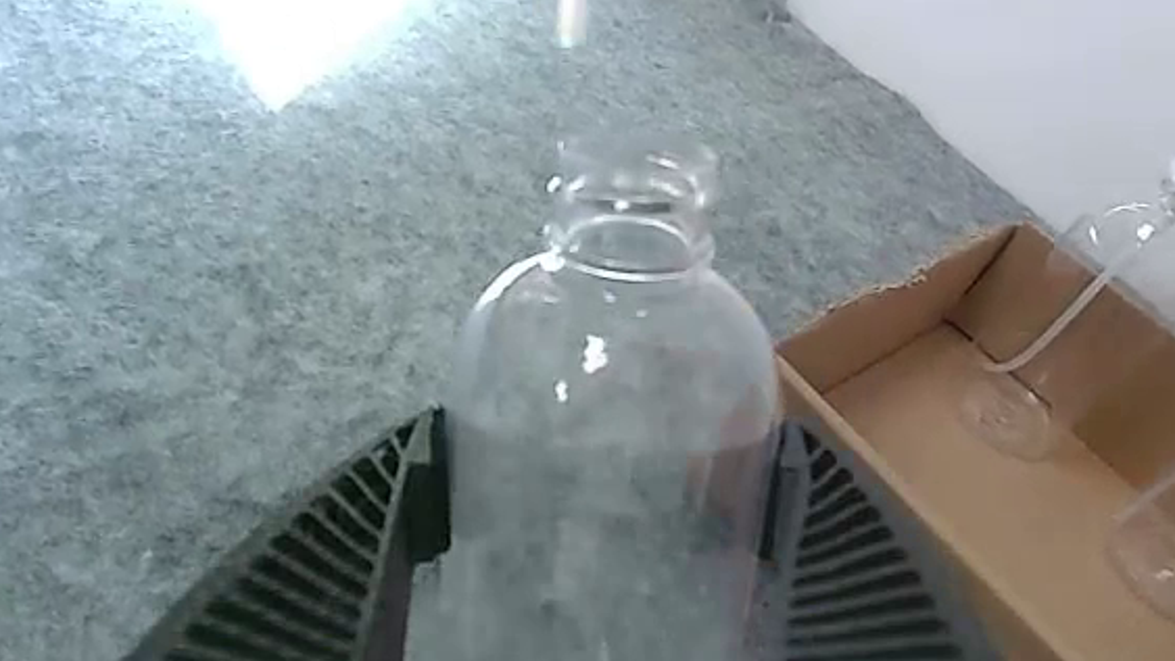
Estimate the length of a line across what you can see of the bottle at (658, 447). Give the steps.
Real span ≈ 4.1 cm
Edge pixels: (450, 440), (771, 452)
Apparent span = √((771 − 450)² + (452 − 440)²) = 321 px
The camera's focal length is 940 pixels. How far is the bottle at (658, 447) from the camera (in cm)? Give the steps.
Depth = focal length × real span ÷ apparent span = 940 × 4.1 ÷ 321 = 12.0 cm
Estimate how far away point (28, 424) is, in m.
0.221
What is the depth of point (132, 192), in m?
0.275
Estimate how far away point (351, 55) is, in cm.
35.0
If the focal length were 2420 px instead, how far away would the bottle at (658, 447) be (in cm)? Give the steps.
Depth = focal length × real span ÷ apparent span = 2420 × 4.1 ÷ 321 = 30.9 cm
